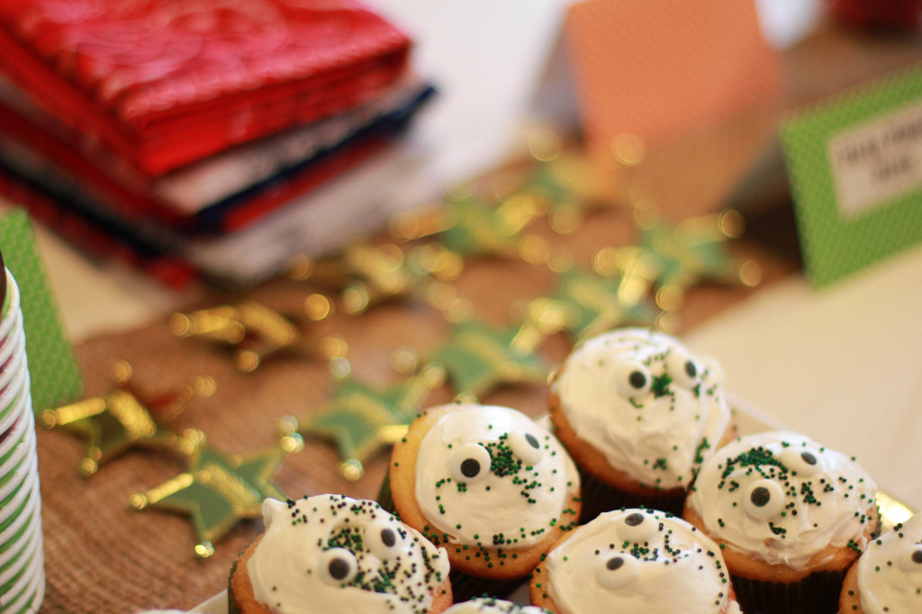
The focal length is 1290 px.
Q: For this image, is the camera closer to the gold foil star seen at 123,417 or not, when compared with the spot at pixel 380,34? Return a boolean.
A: true
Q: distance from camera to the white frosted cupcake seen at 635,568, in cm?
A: 43.4 centimetres
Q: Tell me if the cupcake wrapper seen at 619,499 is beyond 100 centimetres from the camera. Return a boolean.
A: false
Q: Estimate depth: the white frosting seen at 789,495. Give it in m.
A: 0.470 metres
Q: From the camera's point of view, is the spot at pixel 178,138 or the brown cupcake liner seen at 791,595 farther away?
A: the spot at pixel 178,138
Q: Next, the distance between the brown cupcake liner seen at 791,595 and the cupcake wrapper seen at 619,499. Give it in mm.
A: 76 millimetres
